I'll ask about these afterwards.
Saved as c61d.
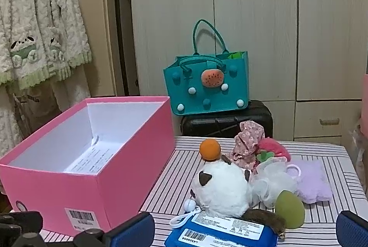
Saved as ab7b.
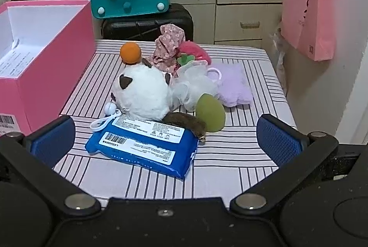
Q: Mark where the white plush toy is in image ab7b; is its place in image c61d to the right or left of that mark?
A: right
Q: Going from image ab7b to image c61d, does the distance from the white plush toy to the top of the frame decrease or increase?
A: increase
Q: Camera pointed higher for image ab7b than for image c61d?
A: no
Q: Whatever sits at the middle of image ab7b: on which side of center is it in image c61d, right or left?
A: right
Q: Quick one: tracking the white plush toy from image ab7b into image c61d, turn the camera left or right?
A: right
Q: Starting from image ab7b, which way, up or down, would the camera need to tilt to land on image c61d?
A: up
